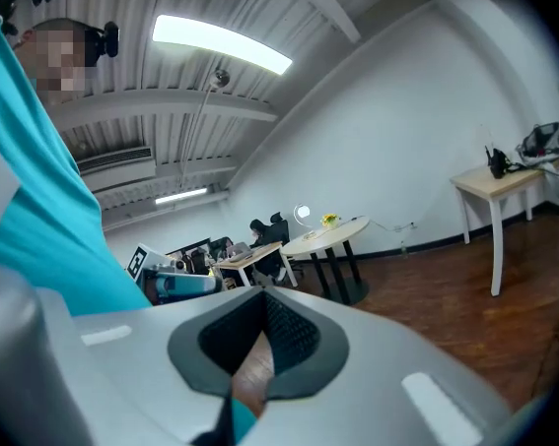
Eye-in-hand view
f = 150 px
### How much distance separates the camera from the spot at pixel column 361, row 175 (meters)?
1.84 m

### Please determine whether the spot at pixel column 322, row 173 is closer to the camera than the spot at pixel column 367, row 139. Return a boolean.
false

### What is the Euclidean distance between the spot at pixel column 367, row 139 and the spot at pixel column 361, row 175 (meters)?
0.49 m

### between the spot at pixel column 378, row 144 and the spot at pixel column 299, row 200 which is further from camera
the spot at pixel column 299, row 200

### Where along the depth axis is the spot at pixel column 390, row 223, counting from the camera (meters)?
1.72 m

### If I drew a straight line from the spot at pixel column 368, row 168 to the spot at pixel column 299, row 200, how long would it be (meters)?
1.27 m

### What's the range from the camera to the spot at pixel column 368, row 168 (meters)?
1.75 m

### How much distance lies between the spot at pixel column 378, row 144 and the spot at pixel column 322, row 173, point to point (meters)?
0.90 m

